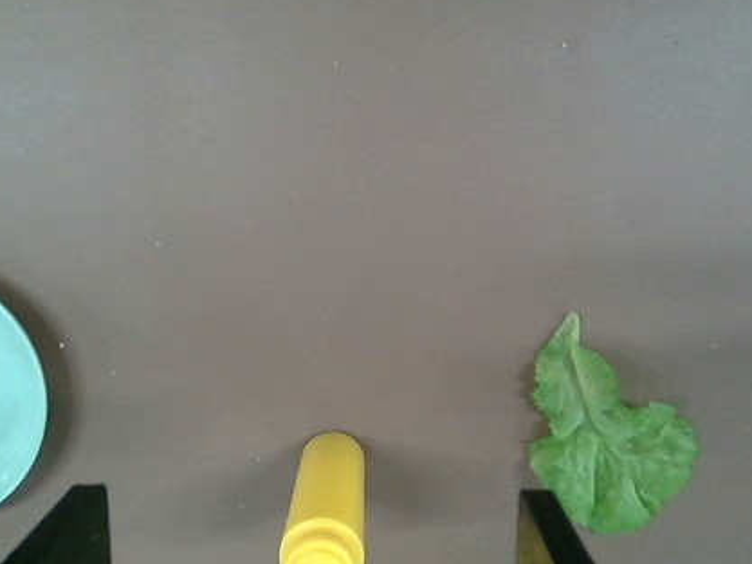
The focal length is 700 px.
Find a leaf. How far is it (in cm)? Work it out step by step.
Pixel: (615, 460)
Edges: (536, 381), (663, 501)
Span in pixels = sqrt((663 - 536)^2 + (501 - 381)^2) = 175 px
True span ≈ 13.4 cm
Depth = focal length * true span / span in pixels = 700 * 13.4 / 175 = 53.6 cm
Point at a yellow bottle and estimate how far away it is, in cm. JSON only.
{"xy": [321, 545], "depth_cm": 37.6}
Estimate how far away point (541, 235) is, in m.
0.498
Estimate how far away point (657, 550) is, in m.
0.530
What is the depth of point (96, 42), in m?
0.481
